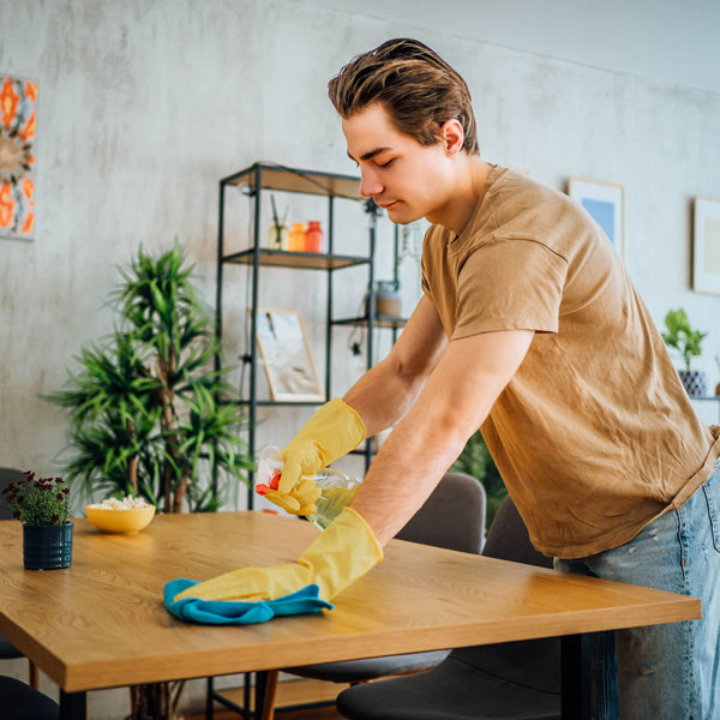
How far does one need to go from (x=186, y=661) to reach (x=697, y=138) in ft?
16.3

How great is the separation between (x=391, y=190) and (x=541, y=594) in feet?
2.07

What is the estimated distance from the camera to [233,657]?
3.05 feet

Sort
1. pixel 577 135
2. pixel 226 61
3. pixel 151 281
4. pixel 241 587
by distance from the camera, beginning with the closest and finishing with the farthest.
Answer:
pixel 241 587 < pixel 151 281 < pixel 226 61 < pixel 577 135

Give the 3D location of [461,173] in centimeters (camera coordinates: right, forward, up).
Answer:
(16, 140, 29)

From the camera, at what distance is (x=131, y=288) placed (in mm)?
3186

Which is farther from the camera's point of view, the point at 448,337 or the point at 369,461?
the point at 369,461

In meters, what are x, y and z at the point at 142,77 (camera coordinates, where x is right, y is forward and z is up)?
(-0.88, 3.61, 1.14)

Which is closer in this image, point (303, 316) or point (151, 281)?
point (151, 281)

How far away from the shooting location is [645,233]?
16.0 feet

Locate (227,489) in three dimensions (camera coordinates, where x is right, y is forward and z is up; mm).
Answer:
(-544, 3664, -529)

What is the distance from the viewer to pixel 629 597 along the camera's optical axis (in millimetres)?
1262

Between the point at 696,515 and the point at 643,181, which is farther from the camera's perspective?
the point at 643,181

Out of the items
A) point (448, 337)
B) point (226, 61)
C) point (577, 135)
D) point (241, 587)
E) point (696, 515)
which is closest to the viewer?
point (241, 587)

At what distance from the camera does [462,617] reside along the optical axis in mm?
1109

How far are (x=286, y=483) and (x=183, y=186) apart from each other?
2544 millimetres

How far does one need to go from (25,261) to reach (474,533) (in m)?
2.05

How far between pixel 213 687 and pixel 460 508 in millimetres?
1583

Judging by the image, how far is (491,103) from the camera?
4.46 m

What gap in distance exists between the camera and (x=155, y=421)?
308 cm

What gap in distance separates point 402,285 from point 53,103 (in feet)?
5.69

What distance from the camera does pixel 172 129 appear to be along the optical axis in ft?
12.0

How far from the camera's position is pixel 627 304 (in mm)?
1375
